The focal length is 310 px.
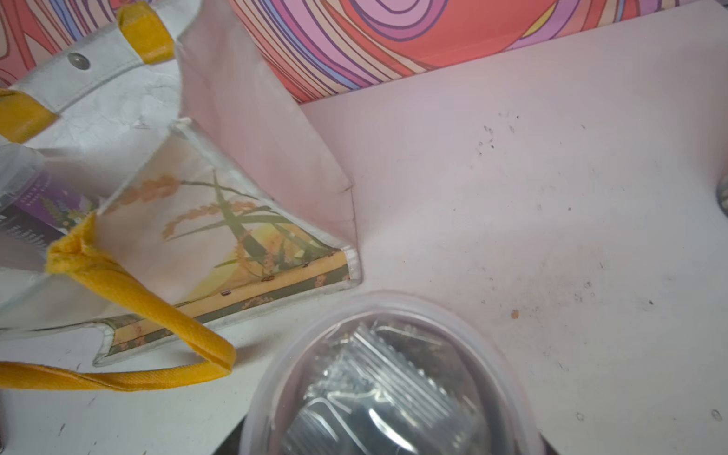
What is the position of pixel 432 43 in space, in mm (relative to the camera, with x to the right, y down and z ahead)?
(114, -278, 515)

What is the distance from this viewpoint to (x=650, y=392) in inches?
7.88

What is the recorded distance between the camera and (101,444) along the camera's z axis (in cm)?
31.1

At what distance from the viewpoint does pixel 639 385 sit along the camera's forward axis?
204 millimetres

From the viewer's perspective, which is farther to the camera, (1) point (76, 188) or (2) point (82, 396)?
(2) point (82, 396)

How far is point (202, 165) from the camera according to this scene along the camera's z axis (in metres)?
0.177

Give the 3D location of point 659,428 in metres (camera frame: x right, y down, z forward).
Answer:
(0.193, 0.122, 0.189)

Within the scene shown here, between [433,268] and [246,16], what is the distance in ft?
1.577

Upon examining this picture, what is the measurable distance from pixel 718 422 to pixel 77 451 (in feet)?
1.750

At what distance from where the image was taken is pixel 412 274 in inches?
12.15

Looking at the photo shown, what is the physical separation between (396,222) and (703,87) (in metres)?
0.364

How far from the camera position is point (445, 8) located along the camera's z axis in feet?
1.567

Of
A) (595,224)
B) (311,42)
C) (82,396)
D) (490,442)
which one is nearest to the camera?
(490,442)

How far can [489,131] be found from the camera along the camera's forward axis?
0.389 meters

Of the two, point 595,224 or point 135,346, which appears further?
point 135,346

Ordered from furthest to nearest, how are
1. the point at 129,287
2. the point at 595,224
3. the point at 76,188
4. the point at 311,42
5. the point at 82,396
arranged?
the point at 311,42 > the point at 82,396 > the point at 76,188 > the point at 595,224 > the point at 129,287

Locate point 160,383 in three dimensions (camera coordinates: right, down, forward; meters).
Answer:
(-0.183, 0.132, 0.287)

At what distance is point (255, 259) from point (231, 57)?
0.467ft

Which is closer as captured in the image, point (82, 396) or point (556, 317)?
point (556, 317)

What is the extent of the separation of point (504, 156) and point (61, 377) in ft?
1.498

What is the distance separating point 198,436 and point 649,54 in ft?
2.112

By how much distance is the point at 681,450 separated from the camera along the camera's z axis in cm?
18.0

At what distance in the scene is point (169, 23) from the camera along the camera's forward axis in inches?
10.04
